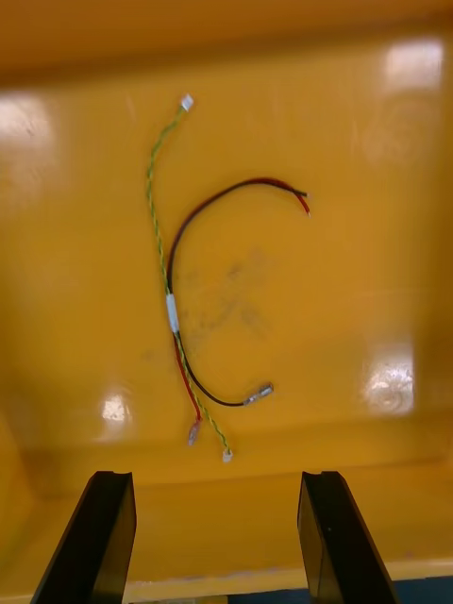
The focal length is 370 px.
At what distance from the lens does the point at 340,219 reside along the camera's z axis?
0.20 meters

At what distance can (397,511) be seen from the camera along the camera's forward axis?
0.767 feet

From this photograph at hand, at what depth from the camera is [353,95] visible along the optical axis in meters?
0.18

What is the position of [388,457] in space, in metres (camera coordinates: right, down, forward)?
(0.121, 0.111, 0.262)

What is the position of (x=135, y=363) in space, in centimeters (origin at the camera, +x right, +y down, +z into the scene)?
(-5.2, 3.9, 23.2)

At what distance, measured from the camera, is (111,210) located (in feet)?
0.65

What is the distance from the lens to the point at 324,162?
0.628 feet

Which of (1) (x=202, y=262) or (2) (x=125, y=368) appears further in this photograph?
(2) (x=125, y=368)

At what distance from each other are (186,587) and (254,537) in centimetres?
4.8

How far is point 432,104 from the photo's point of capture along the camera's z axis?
0.18m

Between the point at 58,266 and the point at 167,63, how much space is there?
0.12 m

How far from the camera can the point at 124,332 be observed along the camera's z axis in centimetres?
22.4

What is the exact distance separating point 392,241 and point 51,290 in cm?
19.5

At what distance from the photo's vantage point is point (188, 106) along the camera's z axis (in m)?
0.18

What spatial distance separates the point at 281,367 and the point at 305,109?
14.6 cm

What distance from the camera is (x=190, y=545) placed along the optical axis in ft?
0.75

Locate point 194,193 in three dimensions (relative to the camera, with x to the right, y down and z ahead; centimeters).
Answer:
(-1.2, -5.7, 19.6)

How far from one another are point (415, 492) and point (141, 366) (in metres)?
0.20

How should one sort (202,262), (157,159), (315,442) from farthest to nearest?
(315,442), (202,262), (157,159)

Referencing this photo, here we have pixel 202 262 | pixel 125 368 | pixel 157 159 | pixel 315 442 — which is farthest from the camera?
pixel 315 442

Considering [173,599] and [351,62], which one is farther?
[173,599]

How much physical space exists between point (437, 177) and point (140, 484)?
0.27 m

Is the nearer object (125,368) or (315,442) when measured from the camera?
(125,368)
